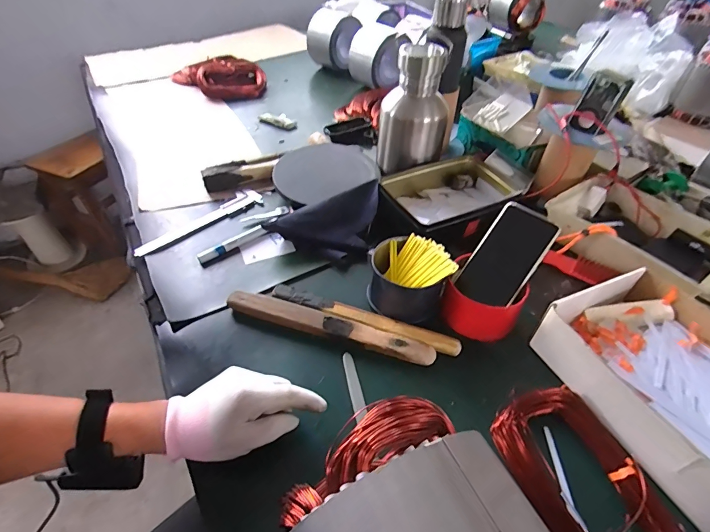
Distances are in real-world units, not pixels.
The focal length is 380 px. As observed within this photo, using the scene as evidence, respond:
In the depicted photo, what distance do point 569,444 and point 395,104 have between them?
1.906ft

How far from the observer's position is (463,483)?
0.664ft

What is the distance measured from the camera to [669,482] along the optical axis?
1.196 ft

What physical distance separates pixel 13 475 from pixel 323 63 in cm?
128.7

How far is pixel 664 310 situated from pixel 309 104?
1.02 meters

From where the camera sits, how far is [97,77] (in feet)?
4.02

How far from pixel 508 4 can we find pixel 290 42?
0.83 meters

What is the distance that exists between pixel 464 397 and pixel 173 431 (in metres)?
0.32

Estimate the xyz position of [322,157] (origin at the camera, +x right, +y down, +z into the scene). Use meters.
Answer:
(-0.064, -0.214, 0.756)

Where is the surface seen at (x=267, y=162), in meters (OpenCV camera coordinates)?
(-0.170, -0.203, 0.746)

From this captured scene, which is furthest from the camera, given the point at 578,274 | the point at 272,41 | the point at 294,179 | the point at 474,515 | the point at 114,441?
the point at 272,41

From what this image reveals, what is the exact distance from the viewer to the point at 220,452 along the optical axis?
37.0 cm

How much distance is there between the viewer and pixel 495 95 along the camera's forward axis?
0.87 metres

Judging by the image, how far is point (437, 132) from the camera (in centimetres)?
68.8

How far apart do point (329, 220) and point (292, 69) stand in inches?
33.99

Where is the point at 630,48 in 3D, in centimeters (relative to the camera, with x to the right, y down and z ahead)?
(73.5, -58.2, 102.0)

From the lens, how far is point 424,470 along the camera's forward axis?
20.4cm

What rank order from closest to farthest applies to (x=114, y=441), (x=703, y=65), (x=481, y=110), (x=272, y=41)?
(x=114, y=441) → (x=481, y=110) → (x=703, y=65) → (x=272, y=41)

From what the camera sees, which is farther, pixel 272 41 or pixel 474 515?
pixel 272 41

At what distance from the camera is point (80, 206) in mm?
1567

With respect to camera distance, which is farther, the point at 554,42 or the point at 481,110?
the point at 554,42

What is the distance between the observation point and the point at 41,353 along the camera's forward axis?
1.42 meters
